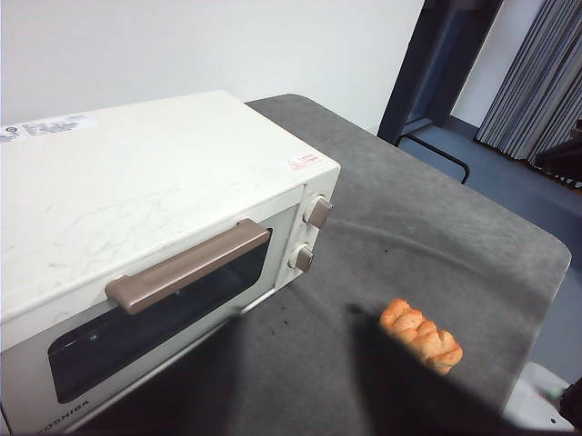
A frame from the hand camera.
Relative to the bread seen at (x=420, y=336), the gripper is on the left.
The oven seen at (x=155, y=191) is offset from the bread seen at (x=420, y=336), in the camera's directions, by 27.3 centimetres to the left, 17.1 centimetres up and 16.6 centimetres back.
